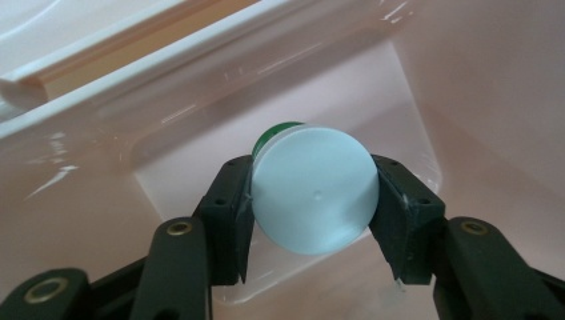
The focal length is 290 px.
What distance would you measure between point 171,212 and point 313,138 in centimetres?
15.3

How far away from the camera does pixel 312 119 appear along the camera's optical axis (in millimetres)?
208

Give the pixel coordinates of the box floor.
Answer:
[200, 194]

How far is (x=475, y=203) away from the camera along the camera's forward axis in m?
0.199

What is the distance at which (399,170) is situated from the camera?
91 millimetres

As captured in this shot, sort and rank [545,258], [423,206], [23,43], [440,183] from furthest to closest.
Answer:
[440,183]
[23,43]
[545,258]
[423,206]

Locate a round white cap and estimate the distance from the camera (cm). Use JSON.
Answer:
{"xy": [313, 200], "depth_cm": 8.8}

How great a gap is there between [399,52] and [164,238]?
0.667ft

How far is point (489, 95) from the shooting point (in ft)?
0.520

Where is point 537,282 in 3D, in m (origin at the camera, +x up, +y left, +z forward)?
(-0.022, -0.046, 0.052)

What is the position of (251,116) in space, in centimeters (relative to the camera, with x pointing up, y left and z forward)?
(3.0, 2.2, 20.2)

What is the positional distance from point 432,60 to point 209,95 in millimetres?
148

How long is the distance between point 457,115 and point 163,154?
0.647 feet

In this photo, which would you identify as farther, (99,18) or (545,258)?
(99,18)

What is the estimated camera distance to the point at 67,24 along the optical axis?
0.173 m

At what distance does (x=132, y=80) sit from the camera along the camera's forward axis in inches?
3.04

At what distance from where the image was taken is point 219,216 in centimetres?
7.2

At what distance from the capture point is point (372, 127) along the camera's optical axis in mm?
216

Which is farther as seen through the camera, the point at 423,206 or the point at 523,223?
the point at 523,223
